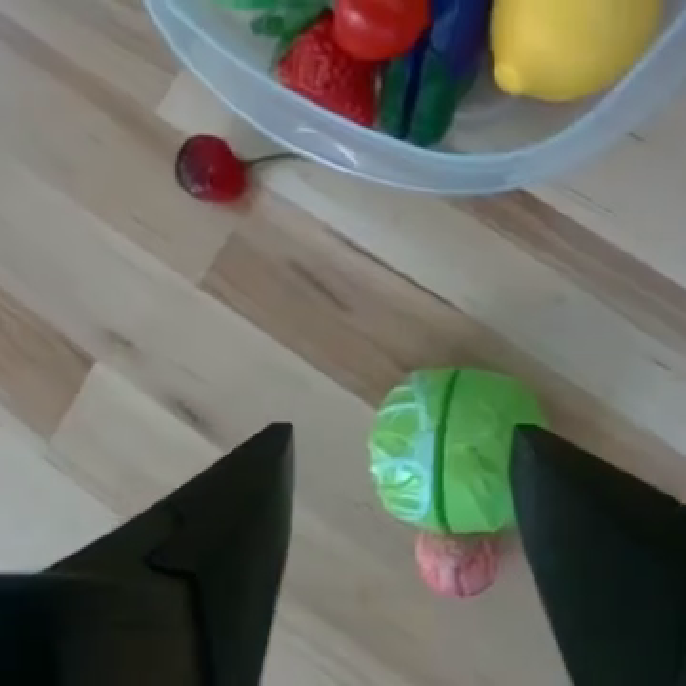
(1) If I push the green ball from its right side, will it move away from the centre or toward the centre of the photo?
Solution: Toward the centre
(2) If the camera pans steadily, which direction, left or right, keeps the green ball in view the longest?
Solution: Right
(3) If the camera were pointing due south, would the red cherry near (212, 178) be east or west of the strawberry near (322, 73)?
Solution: East
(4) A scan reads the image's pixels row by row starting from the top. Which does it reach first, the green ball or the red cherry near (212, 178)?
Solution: The red cherry
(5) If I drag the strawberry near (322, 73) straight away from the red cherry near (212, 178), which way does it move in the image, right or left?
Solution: Right
